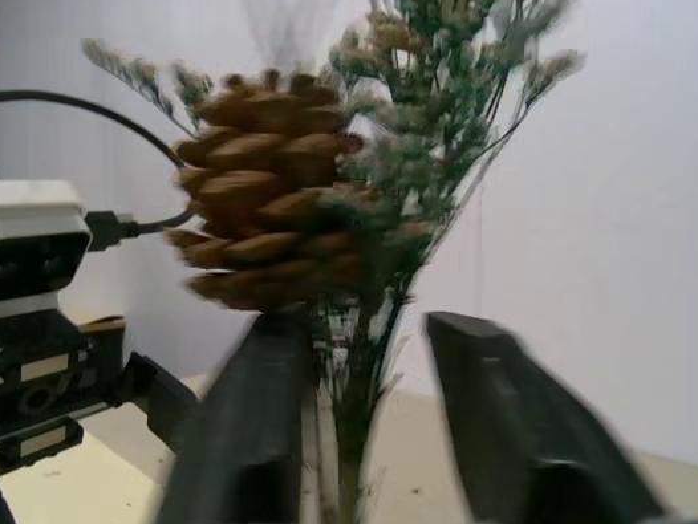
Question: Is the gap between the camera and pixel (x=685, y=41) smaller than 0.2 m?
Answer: no

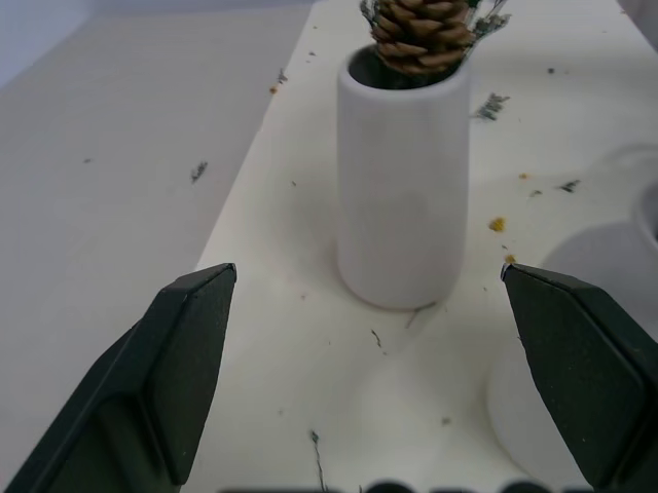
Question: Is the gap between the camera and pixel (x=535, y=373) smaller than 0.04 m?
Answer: no

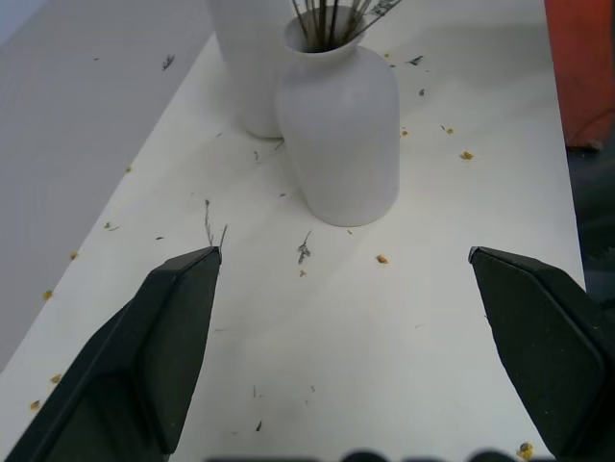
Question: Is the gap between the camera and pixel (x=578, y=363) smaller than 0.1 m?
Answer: yes

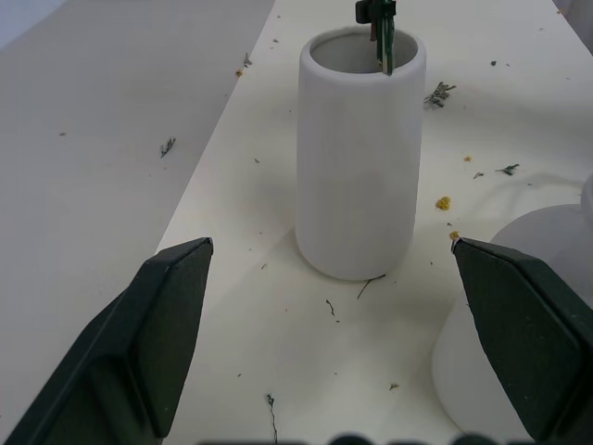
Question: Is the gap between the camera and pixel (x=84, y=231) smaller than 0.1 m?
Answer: no

